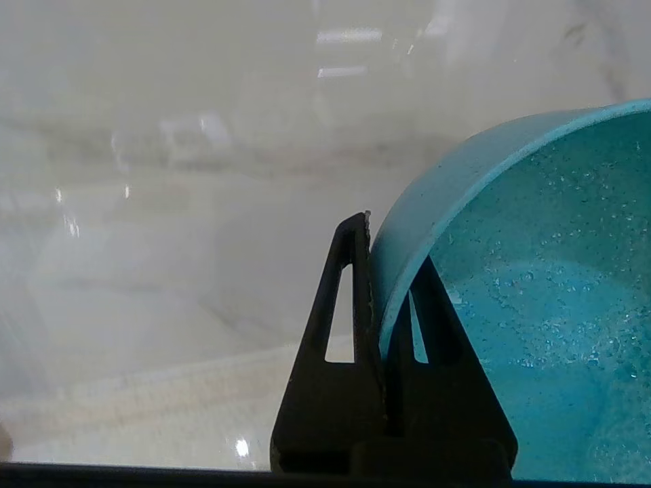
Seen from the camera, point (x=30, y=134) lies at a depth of 34.0 cm.
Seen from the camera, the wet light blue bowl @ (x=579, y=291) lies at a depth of 15.7 cm.
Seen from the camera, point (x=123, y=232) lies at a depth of 39.8 cm.
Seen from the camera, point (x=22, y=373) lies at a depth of 41.0 cm.
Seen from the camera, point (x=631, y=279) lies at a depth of 15.3 cm.
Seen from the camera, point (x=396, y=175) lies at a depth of 42.7 cm.
